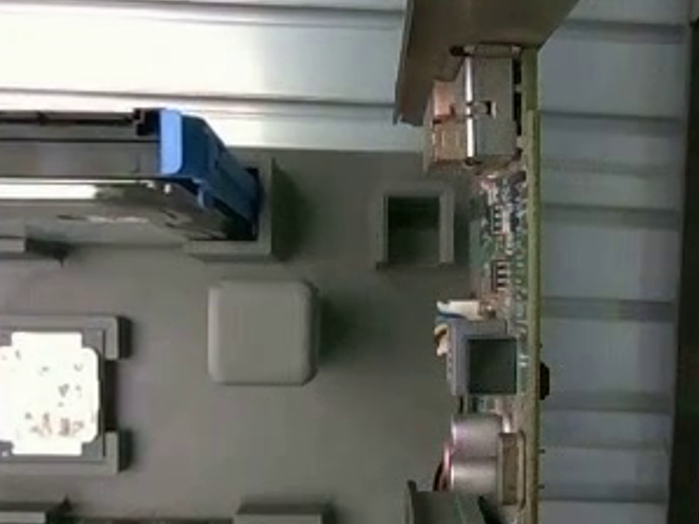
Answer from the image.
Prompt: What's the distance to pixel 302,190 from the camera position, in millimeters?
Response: about 396 mm

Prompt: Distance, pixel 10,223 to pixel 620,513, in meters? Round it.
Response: about 0.27 m

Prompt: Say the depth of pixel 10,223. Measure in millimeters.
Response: about 318 mm

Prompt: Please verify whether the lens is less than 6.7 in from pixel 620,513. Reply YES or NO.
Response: NO

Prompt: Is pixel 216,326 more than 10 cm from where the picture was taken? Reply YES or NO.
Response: YES

